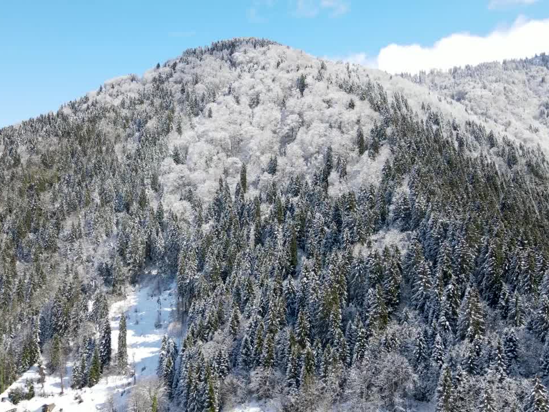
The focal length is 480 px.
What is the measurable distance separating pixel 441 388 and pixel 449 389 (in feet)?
5.20

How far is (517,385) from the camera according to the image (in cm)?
7061

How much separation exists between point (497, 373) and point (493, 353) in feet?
10.1

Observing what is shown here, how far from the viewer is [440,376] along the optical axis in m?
76.2

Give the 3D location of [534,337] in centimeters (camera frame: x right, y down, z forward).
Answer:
(4336, 2185, 8026)

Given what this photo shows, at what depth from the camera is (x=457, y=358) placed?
3076 inches

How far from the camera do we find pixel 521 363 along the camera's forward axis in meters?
77.4

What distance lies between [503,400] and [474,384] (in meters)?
4.56

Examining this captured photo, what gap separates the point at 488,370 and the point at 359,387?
19.9 metres

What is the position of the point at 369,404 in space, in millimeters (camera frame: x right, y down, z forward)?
(15541, 31940, 77044)

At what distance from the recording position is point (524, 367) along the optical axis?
252 ft

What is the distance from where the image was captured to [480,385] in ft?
231

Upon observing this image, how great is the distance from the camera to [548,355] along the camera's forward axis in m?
75.7

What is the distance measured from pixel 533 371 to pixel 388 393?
22.8 m

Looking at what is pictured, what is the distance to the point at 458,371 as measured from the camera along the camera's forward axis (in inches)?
2917

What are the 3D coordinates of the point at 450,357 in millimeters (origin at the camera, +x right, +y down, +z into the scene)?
(29230, 24933, 79117)

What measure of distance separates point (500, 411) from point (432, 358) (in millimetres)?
14147

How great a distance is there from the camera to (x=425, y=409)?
255 feet
